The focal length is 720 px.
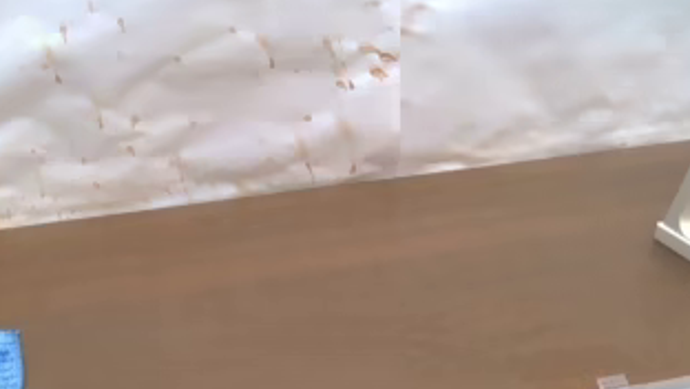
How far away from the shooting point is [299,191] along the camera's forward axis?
0.632 meters

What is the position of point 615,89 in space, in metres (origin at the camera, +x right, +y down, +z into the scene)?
(0.244, -0.093, 0.712)

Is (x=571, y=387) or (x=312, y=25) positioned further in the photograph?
(x=312, y=25)

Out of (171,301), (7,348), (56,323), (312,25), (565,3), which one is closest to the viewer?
(7,348)

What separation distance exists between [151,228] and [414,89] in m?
0.255

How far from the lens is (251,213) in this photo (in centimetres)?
59.3

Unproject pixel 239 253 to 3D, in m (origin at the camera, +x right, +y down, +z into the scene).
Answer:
(-0.079, 0.044, 0.531)

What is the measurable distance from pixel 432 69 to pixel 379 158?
0.283ft

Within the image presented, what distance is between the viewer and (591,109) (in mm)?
711

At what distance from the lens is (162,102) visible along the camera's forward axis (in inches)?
22.77

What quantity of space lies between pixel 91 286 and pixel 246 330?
0.126m

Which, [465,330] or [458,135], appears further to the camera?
[458,135]

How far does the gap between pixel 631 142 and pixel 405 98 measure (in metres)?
0.241

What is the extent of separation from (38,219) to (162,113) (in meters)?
0.137

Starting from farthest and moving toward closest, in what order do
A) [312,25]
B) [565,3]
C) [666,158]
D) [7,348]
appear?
[666,158] → [565,3] → [312,25] → [7,348]

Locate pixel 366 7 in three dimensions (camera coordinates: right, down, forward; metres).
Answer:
(0.014, -0.150, 0.609)

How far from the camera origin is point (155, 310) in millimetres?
456

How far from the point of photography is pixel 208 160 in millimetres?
606

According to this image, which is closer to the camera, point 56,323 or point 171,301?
point 56,323

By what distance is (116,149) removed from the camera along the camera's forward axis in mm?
577

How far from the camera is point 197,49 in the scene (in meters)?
0.574

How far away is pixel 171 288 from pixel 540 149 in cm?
38.8

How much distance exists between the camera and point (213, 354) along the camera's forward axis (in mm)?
414
